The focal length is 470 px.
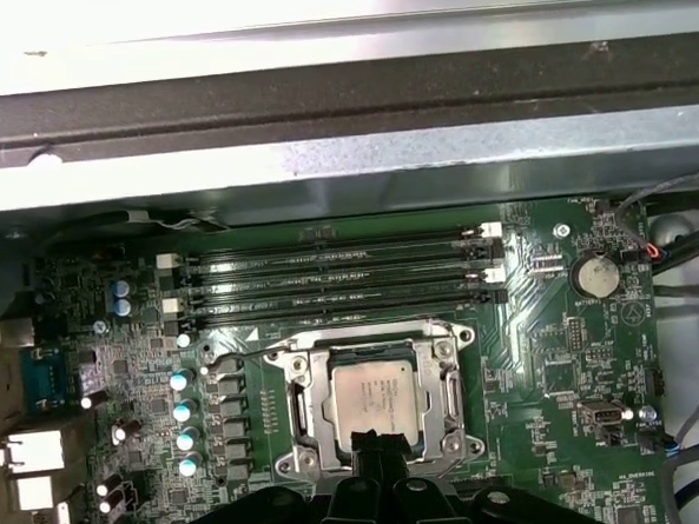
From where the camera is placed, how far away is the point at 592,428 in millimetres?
228

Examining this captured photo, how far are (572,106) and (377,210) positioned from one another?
13.9 cm

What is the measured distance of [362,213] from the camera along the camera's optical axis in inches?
8.67

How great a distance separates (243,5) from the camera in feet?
0.82

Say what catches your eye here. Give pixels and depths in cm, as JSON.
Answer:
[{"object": "cpu", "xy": [374, 395], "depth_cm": 21.9}]

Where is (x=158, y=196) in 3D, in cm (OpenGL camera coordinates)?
(-3.3, 1.1, -8.1)

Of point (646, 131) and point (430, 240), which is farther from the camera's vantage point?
point (430, 240)

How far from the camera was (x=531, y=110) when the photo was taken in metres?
0.08

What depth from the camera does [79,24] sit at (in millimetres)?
250

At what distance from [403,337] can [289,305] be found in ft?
0.19

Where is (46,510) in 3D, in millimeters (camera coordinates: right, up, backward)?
(-139, -114, -208)

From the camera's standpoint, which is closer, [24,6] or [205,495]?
[205,495]

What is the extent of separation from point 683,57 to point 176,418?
232 millimetres

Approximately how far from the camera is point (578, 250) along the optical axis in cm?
22.9

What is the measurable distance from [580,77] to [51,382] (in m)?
0.24

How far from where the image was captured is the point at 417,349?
0.722ft

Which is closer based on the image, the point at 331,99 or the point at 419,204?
the point at 331,99

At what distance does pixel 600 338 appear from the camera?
22.9cm
